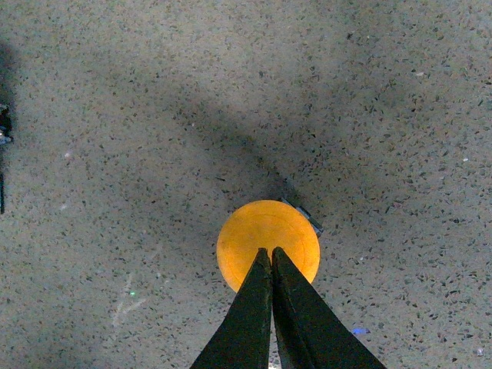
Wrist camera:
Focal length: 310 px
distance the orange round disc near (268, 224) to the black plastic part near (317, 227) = 2.4 inches
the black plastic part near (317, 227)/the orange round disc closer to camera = the orange round disc
